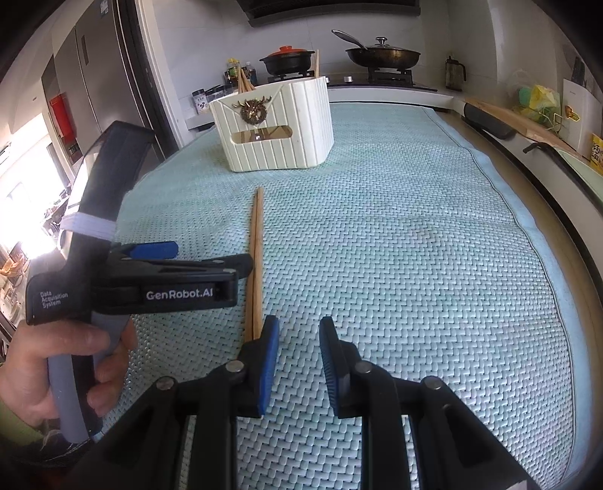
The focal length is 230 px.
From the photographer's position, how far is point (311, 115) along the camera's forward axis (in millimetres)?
253

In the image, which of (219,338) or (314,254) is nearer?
(219,338)

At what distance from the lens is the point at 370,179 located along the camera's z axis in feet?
0.842

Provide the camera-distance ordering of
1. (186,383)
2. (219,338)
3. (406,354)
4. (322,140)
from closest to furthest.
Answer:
(186,383)
(406,354)
(219,338)
(322,140)

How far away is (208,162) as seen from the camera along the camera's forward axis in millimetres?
418

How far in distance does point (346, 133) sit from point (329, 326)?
16.45 inches

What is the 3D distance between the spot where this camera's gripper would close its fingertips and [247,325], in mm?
45

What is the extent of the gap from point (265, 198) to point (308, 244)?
0.102m

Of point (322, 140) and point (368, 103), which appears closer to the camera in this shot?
point (322, 140)

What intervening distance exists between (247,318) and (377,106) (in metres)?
0.694

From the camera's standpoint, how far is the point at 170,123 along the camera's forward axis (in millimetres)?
717

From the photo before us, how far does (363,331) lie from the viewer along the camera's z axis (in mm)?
139

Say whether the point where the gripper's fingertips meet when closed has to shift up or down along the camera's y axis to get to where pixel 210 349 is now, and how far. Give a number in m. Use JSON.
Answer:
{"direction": "down", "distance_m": 0.025}

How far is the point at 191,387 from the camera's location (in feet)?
0.224

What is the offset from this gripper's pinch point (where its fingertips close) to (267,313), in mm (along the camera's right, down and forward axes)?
(-23, 1, 32)

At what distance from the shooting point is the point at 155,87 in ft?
1.919

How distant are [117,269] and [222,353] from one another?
89mm

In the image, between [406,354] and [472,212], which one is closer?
[406,354]

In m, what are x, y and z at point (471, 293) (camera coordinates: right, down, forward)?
(0.130, 0.024, 0.137)

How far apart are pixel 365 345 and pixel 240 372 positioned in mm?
86

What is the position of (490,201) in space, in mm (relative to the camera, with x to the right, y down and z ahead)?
(236, -73, 203)

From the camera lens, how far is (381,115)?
47.9 centimetres

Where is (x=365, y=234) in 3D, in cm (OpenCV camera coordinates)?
(6.0, -2.3, 19.9)

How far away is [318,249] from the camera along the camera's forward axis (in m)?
0.196

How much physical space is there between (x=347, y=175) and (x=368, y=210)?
0.069 meters

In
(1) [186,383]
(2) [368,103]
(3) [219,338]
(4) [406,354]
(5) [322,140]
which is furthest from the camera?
(2) [368,103]

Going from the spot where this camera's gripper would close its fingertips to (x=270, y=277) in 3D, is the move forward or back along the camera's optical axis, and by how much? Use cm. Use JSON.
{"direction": "forward", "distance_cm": 5.4}
